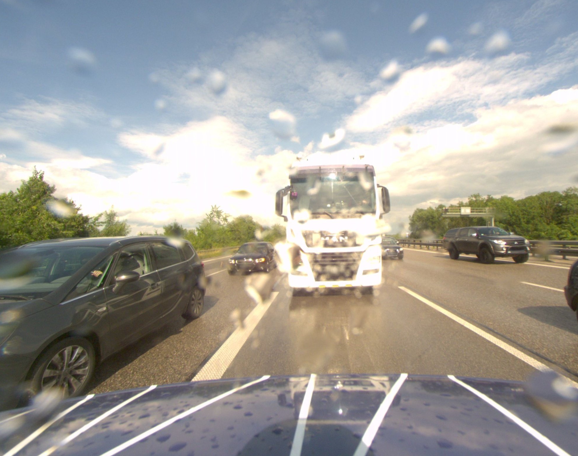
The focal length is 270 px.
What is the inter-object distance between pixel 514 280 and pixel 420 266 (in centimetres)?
502

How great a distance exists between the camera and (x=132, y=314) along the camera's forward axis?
11.8 ft

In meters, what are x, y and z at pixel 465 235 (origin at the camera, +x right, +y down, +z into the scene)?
(10.41, 0.39, 14.69)

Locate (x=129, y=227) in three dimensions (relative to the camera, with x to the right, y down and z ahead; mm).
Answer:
(-12692, 6, 23082)

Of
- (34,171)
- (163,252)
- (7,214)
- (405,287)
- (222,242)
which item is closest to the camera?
(163,252)

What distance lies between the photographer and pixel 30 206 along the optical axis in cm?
1718

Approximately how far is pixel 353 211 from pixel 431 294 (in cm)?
311

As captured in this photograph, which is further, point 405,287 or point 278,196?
point 405,287

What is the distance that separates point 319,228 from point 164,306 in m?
4.10

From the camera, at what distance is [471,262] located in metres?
13.4

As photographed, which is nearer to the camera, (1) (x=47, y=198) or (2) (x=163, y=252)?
(2) (x=163, y=252)

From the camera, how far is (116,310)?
329cm

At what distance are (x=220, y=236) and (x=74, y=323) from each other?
130ft

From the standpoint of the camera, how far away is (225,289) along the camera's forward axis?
9.25m

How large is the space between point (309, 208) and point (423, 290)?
4105 mm

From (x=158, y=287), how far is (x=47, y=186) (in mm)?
20430

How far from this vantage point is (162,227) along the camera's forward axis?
102ft

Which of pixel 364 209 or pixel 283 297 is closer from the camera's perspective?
pixel 364 209

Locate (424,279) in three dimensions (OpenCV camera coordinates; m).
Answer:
(4.95, 1.85, 9.20)

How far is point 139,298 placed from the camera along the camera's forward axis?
12.3 feet

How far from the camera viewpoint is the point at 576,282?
3.34 meters

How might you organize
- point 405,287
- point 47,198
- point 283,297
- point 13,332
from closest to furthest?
1. point 13,332
2. point 283,297
3. point 405,287
4. point 47,198

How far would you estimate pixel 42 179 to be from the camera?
1989 cm
